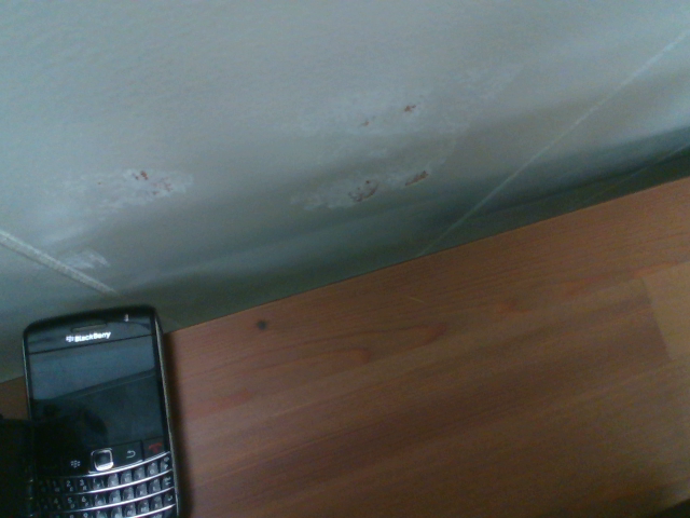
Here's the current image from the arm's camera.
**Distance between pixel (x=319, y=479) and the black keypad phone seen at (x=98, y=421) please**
Approx. 10.0 cm.

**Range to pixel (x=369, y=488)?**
Approx. 30.1 cm.

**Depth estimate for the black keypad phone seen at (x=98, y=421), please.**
Approx. 27.0 cm.

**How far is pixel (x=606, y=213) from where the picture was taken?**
Approx. 34.3 cm.

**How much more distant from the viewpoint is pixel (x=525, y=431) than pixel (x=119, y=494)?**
Approx. 5.0 cm.

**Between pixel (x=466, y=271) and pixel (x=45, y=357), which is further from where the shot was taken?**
Pixel (x=466, y=271).

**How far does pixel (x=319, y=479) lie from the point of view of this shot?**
Approx. 29.8 cm.

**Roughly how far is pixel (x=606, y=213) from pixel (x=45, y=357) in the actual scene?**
Approx. 27.6 cm.

